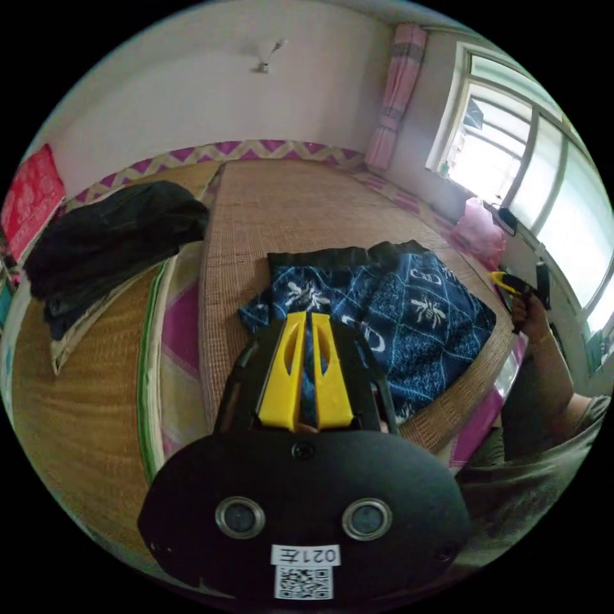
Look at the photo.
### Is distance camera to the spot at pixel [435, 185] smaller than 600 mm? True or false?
false

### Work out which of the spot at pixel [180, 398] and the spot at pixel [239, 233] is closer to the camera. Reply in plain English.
Out of the spot at pixel [180, 398] and the spot at pixel [239, 233], closest to the camera is the spot at pixel [180, 398].

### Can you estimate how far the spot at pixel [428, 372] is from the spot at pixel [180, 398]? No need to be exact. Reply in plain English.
The distance from the spot at pixel [180, 398] to the spot at pixel [428, 372] is 432 mm.

